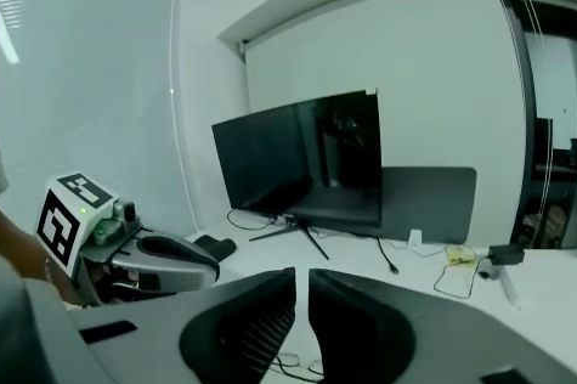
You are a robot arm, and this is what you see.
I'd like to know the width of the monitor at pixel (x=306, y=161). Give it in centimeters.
About 37.8 cm across.
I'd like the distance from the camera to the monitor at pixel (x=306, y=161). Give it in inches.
Maybe 22.0 in.
